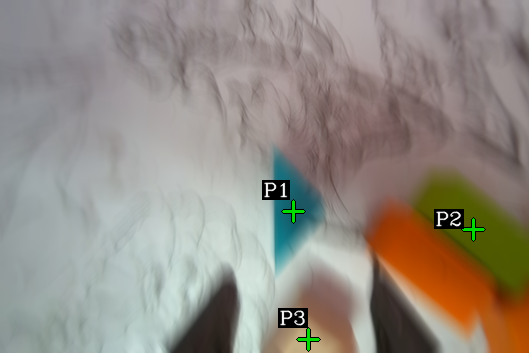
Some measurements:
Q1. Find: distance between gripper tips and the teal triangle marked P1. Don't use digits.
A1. Two inches

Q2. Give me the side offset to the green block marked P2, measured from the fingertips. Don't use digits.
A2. Four inches to the right

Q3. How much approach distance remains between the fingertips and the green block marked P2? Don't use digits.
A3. Two inches

